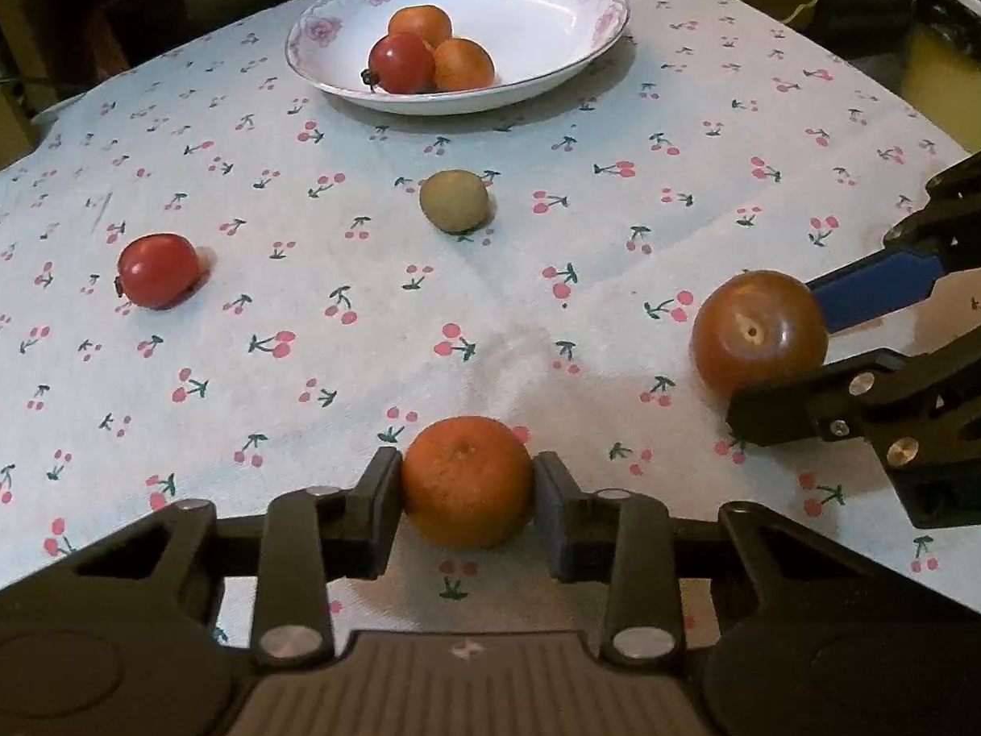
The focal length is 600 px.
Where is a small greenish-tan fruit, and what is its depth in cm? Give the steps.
Pixel: (454, 200)
Endpoints: (441, 171), (469, 232)
Apparent size = sqrt((469 - 441)^2 + (232 - 171)^2) = 67 px
Real size: about 2.6 cm
Distance from the camera = focal length * real size / apparent size = 600 * 2.6 / 67 = 23.3 cm
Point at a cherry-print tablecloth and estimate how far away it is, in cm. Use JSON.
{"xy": [317, 361], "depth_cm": 20.6}
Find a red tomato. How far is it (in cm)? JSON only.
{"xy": [157, 272], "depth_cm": 21.6}
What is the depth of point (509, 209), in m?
0.241
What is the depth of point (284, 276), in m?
0.232
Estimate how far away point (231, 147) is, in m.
0.291
